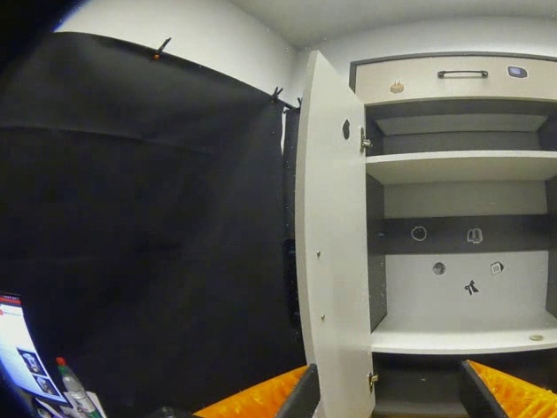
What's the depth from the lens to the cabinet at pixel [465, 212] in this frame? Around 63.7 centimeters.
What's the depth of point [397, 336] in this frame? Around 53.7 centimeters.
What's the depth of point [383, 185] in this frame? Around 76.2 centimeters.
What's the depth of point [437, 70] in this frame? Around 48.2 centimeters.
